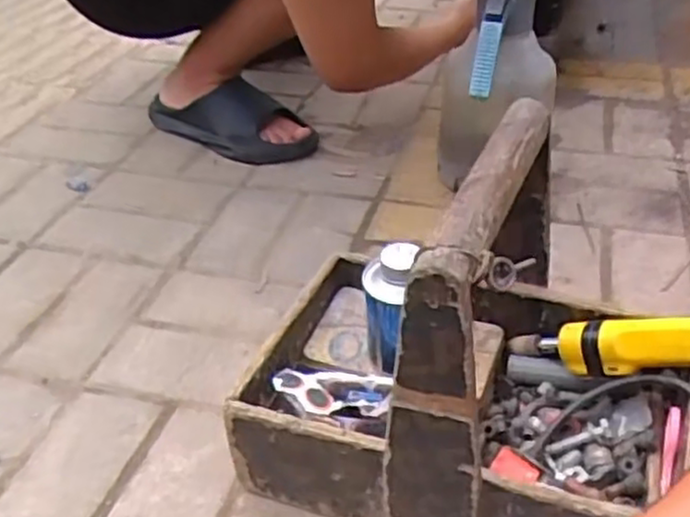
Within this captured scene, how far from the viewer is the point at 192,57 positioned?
3.632 feet

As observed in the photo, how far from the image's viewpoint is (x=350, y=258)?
725 millimetres

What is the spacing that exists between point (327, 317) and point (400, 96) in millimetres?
633

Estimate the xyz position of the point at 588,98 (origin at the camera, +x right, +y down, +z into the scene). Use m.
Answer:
(0.401, -0.263, 1.190)

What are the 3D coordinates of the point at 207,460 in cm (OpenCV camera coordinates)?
(-11.9, 17.6, 65.5)

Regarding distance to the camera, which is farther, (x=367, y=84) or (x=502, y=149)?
(x=367, y=84)

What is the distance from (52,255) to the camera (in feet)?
3.019

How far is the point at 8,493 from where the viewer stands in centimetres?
64.3

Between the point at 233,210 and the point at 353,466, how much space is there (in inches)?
20.05

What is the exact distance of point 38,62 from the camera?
4.564ft

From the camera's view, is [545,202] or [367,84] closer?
[545,202]

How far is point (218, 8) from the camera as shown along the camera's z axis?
1.009 metres

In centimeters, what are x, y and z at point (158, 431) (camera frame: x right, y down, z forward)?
(-17.0, 15.9, 69.0)

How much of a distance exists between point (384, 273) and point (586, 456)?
22.4 cm

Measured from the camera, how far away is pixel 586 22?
1.420 m

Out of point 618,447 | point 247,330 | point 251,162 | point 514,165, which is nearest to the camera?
point 514,165

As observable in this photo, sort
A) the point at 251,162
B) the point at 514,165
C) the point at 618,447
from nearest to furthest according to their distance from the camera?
the point at 514,165, the point at 618,447, the point at 251,162

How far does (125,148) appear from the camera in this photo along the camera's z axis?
1114mm

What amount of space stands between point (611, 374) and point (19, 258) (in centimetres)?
68.7

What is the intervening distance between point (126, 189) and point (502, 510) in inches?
27.77

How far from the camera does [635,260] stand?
857 millimetres

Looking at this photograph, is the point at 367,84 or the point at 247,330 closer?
the point at 247,330

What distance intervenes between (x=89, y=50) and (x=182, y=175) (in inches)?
20.43
